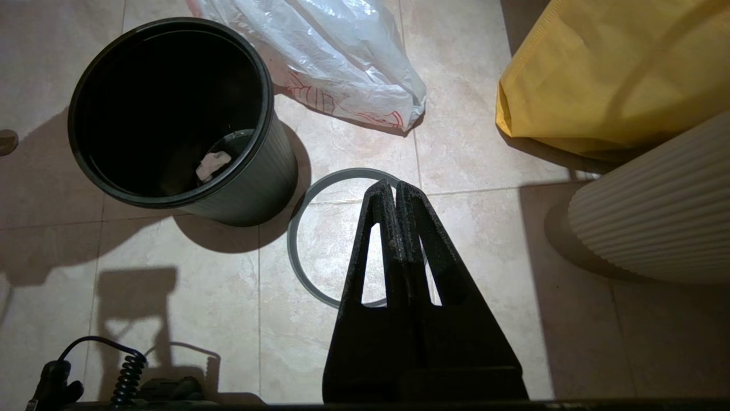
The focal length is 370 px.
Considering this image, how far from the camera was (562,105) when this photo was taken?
1.781 feet

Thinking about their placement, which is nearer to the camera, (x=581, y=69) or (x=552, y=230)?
(x=581, y=69)

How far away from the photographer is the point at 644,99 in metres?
0.456

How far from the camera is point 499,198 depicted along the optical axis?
66.8 cm

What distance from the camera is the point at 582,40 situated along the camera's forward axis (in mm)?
474

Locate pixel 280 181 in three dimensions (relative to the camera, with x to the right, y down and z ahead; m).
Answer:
(-0.136, -0.041, 0.591)

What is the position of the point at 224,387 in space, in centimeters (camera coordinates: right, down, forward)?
(-23.6, 30.4, 61.5)

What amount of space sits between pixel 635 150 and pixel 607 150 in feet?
0.128

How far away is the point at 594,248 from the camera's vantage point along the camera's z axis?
1.750 ft

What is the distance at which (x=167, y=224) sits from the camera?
2.253 ft

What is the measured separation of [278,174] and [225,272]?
22.5cm

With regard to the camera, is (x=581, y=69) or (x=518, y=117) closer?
(x=581, y=69)

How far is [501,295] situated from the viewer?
0.631 metres

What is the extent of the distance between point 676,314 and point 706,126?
42.3cm

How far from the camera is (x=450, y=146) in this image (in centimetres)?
69.4

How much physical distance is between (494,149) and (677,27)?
0.330 meters

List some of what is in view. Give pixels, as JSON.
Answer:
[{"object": "grey hoop", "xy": [307, 257]}]

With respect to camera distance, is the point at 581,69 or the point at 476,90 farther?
the point at 476,90
